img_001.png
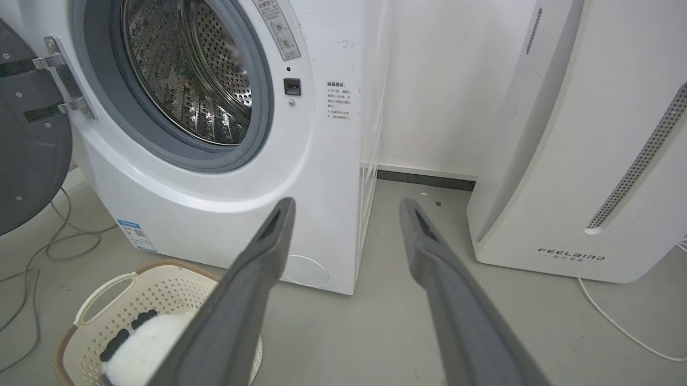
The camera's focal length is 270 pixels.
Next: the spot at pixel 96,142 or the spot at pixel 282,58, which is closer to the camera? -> The spot at pixel 282,58.
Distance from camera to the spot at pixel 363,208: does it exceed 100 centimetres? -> No.
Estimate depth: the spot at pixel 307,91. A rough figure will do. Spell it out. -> Thirty-five centimetres.
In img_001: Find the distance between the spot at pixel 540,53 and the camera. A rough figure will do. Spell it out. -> Forty-five centimetres.
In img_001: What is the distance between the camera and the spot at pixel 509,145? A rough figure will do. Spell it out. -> Fifty-five centimetres.
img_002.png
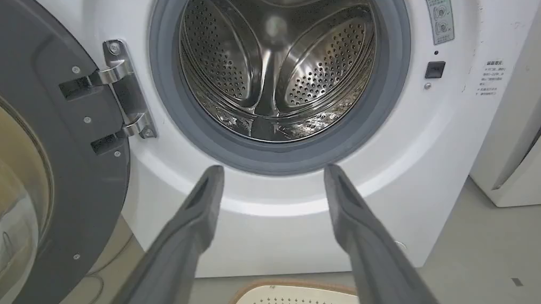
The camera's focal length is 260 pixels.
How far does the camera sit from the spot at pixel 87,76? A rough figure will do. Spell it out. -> Thirty-one centimetres.
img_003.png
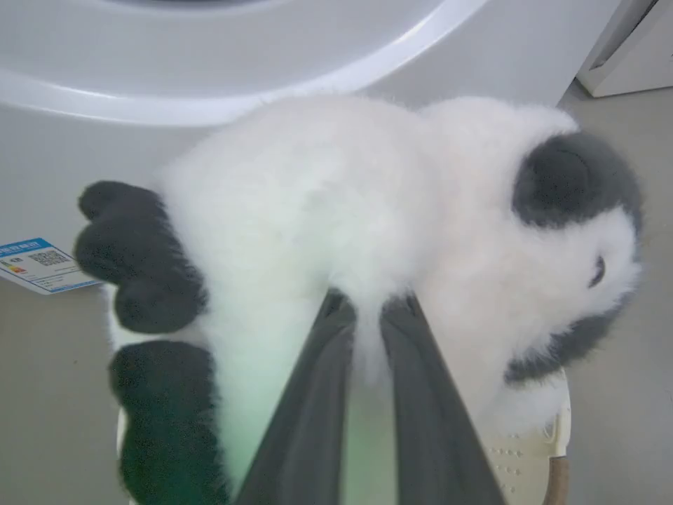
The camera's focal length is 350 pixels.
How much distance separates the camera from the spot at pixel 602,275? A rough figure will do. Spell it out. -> Eleven centimetres.
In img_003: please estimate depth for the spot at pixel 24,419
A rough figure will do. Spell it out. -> Forty-one centimetres.
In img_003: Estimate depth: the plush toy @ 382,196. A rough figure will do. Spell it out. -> Nine centimetres.
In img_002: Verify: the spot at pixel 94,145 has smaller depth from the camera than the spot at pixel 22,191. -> No.
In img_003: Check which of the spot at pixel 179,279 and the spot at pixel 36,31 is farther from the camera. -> The spot at pixel 36,31.
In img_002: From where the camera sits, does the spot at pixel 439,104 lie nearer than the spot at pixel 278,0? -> Yes.
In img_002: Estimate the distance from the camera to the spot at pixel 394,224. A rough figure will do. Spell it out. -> Forty-nine centimetres.
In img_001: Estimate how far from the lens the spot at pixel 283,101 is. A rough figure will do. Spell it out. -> Thirty-seven centimetres.
